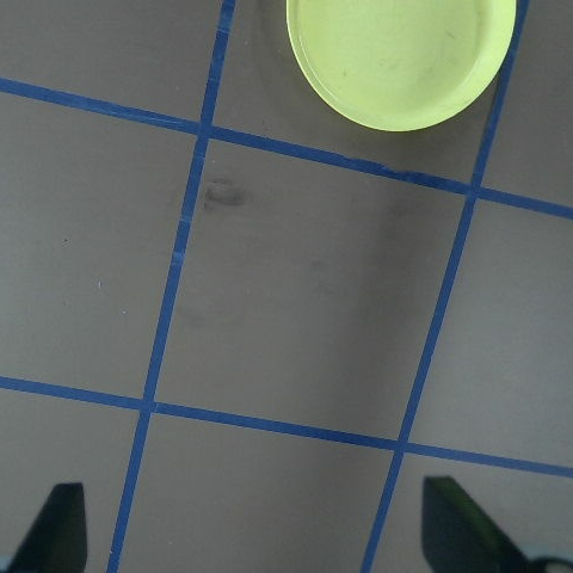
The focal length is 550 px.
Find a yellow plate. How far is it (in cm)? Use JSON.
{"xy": [401, 60], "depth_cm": 44.5}
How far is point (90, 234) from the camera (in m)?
0.452
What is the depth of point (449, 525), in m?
0.128
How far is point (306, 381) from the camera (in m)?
0.493
